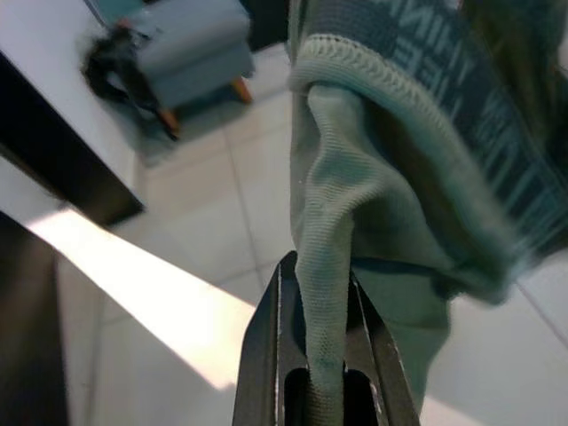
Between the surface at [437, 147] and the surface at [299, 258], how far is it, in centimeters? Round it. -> approximately 5 cm
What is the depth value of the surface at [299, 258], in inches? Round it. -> approximately 3 in
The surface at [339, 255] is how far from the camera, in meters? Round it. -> approximately 0.07 m
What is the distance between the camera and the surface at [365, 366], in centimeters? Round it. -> approximately 7 cm
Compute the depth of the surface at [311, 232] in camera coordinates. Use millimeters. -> approximately 72 mm
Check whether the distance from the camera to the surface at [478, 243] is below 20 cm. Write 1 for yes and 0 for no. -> 1
